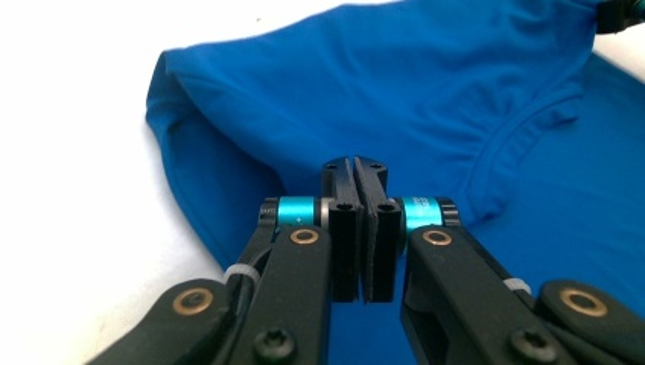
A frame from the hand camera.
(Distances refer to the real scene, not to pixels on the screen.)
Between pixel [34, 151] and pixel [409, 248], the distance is 165 millimeters.
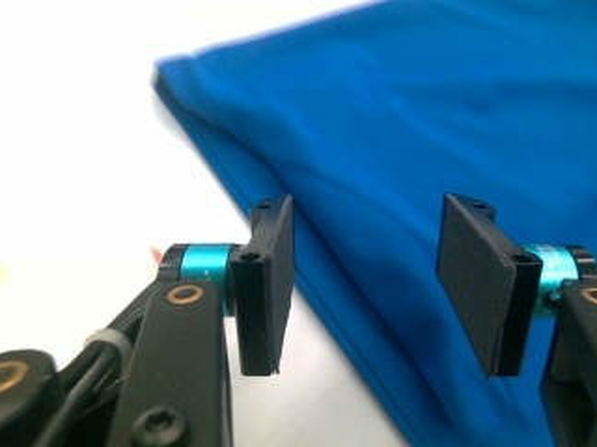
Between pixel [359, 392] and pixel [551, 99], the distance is 185 millimeters.
